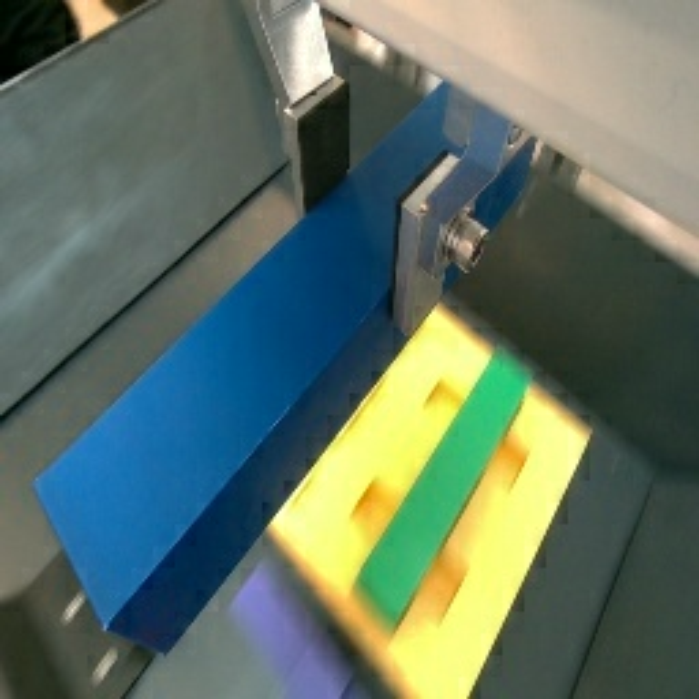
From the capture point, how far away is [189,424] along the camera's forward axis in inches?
4.36

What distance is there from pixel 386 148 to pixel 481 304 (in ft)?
1.139

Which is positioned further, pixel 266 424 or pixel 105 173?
pixel 105 173

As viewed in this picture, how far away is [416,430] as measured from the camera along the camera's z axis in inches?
15.30

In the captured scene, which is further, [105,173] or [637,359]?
[105,173]

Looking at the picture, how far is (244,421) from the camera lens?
11.1cm

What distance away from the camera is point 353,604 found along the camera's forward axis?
32.6 cm

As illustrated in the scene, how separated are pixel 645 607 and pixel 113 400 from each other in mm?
529

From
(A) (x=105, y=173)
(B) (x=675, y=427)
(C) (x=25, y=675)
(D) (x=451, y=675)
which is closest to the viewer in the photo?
(D) (x=451, y=675)

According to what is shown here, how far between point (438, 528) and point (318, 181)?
244 millimetres

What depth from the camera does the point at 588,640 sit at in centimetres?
36.3

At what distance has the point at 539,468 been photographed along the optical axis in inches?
14.57

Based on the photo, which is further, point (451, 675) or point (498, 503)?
point (498, 503)

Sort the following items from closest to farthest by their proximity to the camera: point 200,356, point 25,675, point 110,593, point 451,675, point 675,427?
point 110,593
point 200,356
point 451,675
point 25,675
point 675,427

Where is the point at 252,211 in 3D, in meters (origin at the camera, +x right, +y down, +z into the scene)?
(-0.123, -0.143, 0.587)

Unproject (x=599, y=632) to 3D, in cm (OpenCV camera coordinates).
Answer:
(21.7, 17.9, 35.6)

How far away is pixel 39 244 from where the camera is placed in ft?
1.542

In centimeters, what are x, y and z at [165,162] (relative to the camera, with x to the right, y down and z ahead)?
(-22.3, -17.7, 53.6)

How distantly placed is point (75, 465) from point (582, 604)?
1.364 feet

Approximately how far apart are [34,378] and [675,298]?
2.036 ft

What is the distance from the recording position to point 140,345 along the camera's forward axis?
0.496 m

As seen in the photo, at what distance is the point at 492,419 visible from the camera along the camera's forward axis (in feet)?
1.189
